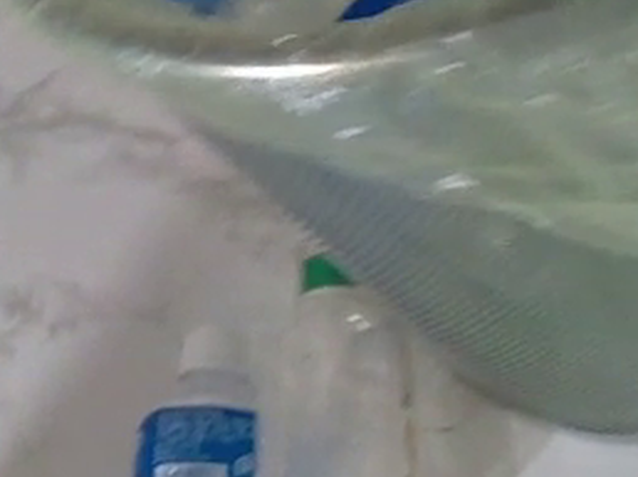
hey which is further back, the spot at (468, 137) or the spot at (310, 196)
Answer: spot at (310, 196)
how far is the spot at (77, 270) from the spot at (579, 169) in real life
Give it in mm. Just the number.
Answer: 414
Could you work out the distance between the spot at (357, 332) and the spot at (85, 208) in mm? Just the number.
Answer: 226
please estimate depth for the spot at (154, 315)
Give it in mm. Just the number.
Answer: 508
Report the depth value at the spot at (77, 270). Give it in mm. Just the number.
Answer: 544
